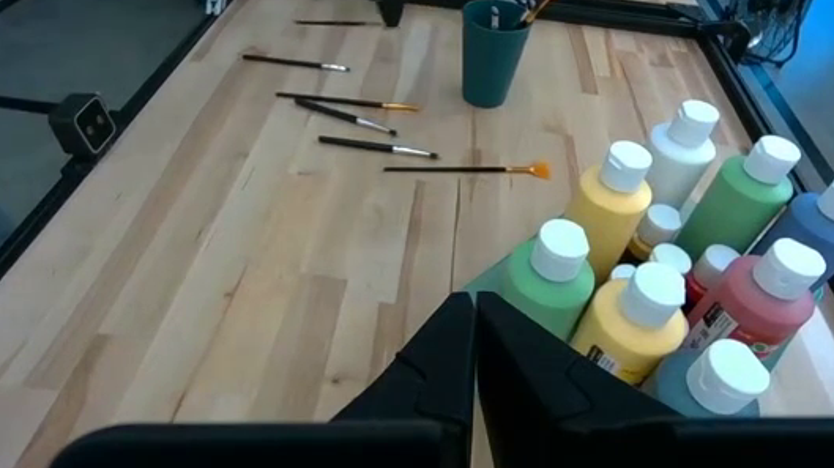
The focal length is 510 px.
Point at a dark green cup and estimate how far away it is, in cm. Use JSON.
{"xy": [492, 46], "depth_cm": 56.3}
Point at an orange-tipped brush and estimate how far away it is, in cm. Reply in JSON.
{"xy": [538, 169], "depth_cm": 55.8}
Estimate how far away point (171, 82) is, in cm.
60.7
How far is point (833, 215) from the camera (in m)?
0.326
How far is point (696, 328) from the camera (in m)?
0.314
